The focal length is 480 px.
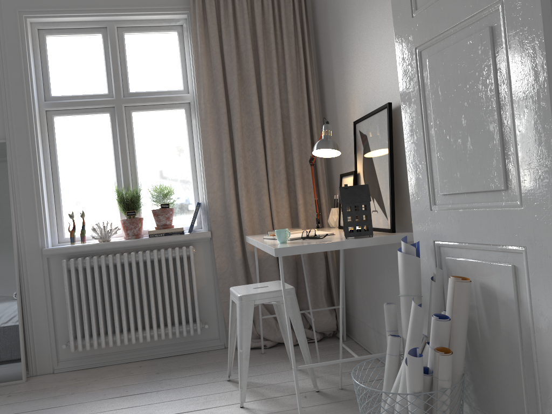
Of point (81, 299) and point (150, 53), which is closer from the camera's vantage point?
point (81, 299)

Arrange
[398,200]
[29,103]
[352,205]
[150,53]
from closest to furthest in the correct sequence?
[352,205] < [398,200] < [29,103] < [150,53]

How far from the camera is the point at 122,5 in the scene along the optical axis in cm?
325

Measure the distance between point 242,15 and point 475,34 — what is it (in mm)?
2156

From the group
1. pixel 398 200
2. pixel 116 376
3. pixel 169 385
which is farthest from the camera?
pixel 116 376

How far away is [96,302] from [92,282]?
15 cm

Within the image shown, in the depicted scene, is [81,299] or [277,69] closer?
[81,299]

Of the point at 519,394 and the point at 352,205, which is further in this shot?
the point at 352,205

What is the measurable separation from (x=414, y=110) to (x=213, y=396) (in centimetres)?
173

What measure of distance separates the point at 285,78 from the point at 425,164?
185 centimetres

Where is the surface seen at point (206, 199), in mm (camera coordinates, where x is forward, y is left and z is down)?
(3354, 486, -43)

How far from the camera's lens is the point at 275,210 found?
3.28 meters

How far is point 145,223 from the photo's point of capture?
3394 mm

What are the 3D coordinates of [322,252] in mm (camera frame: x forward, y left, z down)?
(3314, -323, 327)

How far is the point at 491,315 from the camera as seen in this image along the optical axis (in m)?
1.53

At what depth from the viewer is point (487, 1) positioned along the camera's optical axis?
1431 millimetres

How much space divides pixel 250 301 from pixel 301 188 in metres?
1.11

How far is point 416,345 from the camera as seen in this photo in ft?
4.92

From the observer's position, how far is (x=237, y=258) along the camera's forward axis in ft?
10.6

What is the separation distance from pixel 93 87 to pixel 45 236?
1.08 meters

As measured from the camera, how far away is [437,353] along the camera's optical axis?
1.47 m

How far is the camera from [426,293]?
184 cm

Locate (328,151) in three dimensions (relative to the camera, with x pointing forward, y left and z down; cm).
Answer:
(283, -31, -32)
